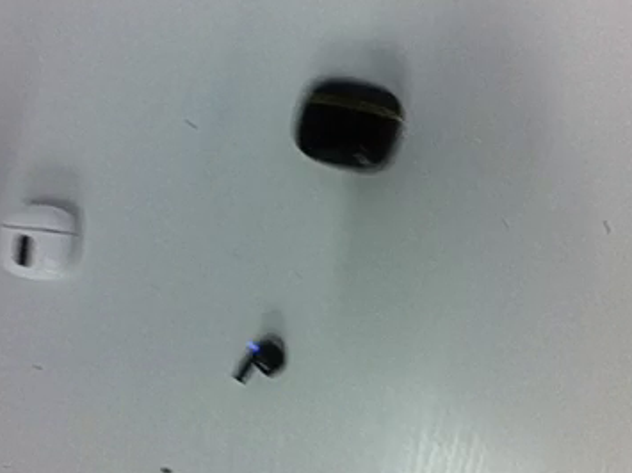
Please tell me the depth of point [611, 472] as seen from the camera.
275 mm

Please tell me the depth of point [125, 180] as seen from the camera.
358 mm

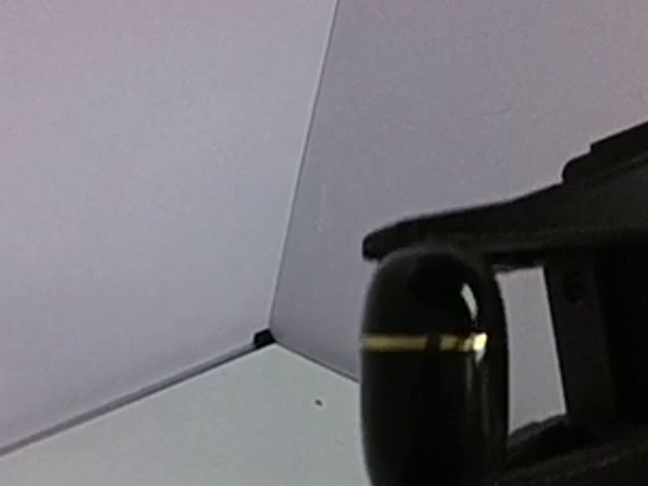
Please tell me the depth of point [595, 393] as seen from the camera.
176 mm

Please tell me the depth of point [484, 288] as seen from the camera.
102 mm

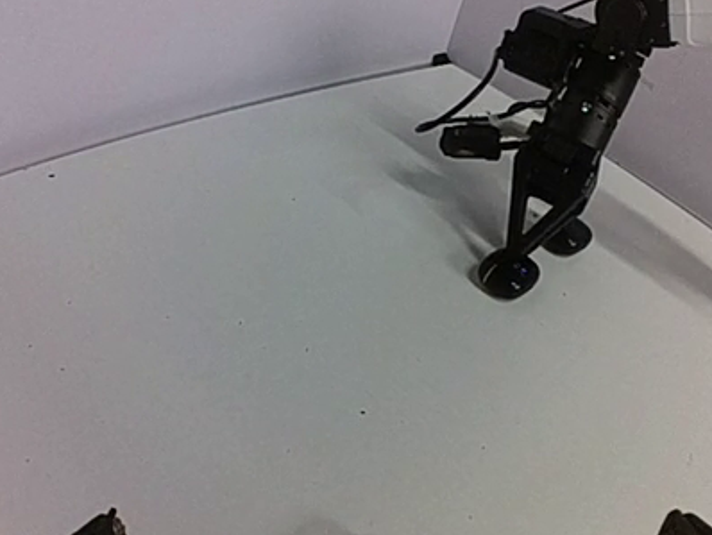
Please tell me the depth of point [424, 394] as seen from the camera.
407 mm

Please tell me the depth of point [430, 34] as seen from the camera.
859 mm

